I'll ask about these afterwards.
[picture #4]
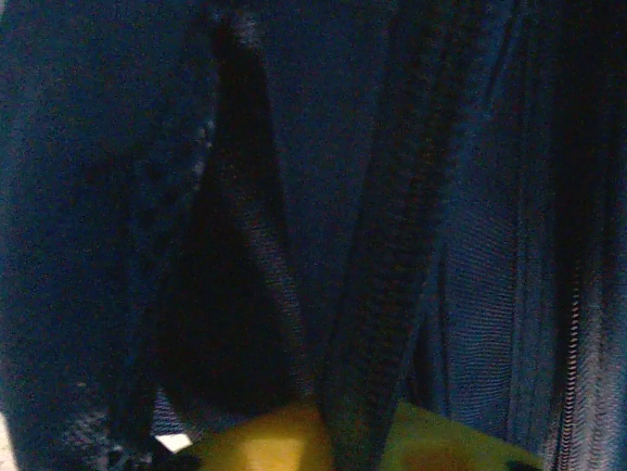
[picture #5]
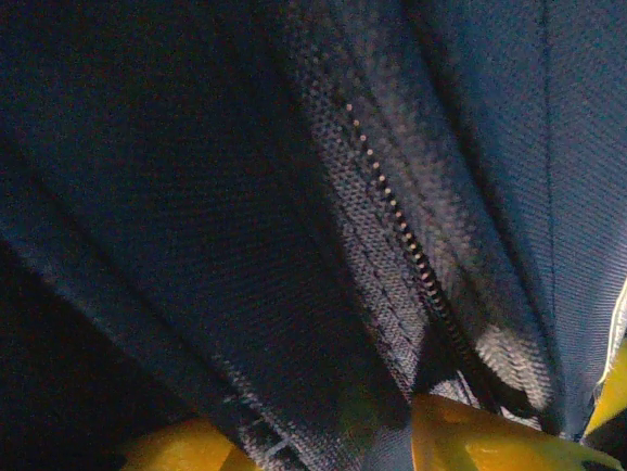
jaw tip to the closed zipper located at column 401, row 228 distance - 0.05 meters
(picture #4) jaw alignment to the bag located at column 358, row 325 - 0.00 meters to the right, 0.03 meters up
